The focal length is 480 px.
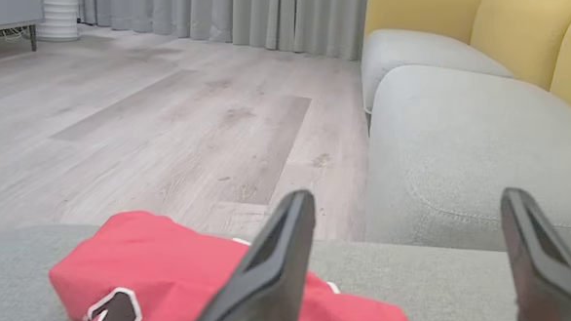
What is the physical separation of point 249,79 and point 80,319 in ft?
7.94

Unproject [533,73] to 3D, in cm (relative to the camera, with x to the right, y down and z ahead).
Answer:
(90.2, -32.5, 160.8)

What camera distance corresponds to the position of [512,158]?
68.5 centimetres

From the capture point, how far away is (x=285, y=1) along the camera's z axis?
3578 mm

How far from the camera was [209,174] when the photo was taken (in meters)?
1.48

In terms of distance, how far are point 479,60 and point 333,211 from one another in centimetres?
107.6

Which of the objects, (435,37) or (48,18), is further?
(48,18)

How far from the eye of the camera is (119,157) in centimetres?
155.8

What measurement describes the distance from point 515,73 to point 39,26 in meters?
2.61

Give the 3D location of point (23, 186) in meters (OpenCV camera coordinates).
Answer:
(-0.631, 0.066, 1.349)

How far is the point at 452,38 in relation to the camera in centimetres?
263.7

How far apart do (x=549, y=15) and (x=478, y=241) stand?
4.467ft

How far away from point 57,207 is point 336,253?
1.01 m

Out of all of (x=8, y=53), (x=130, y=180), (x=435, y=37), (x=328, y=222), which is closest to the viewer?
(x=328, y=222)

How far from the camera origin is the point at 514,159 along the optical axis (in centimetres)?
68.5

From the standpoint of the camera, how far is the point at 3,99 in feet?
6.63

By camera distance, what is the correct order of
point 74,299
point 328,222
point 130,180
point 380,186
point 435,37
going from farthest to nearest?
point 435,37
point 130,180
point 328,222
point 380,186
point 74,299

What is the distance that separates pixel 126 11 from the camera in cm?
374.7

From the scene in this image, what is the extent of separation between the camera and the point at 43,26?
3039 millimetres

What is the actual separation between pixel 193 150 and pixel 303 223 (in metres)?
1.56

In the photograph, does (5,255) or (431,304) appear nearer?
(431,304)

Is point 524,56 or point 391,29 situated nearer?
point 524,56

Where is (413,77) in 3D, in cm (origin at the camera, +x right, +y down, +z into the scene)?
(35.6, -23.5, 130.4)
